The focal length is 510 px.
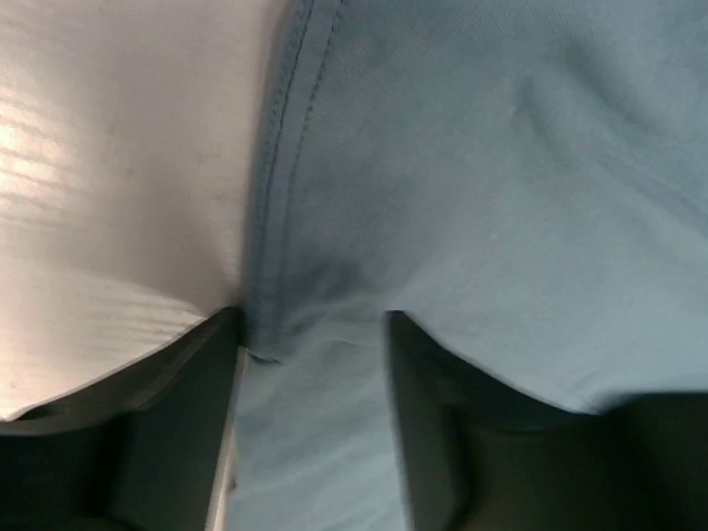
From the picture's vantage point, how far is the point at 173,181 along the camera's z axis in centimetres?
11.8

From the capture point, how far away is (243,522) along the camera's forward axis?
0.204 metres

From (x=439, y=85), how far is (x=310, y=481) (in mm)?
151

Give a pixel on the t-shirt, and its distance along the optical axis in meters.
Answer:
(505, 138), 0.140 meters

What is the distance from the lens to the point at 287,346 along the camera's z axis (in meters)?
0.151

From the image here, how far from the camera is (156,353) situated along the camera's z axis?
0.104 meters

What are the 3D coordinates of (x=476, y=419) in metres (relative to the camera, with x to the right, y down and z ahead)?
(0.016, 0.021, 0.069)

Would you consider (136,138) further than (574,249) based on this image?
No

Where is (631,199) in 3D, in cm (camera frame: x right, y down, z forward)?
(9.1, -2.2, 16.9)

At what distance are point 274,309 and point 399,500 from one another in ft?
0.451

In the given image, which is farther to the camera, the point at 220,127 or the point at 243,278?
the point at 243,278

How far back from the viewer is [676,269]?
19.9 centimetres

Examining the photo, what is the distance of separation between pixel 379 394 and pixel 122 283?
98mm

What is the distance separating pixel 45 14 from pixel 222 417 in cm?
9.4

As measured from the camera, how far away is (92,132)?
0.105 meters

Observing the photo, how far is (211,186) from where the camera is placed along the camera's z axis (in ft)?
0.399

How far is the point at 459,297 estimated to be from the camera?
0.552ft

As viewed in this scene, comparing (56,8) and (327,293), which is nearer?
(56,8)
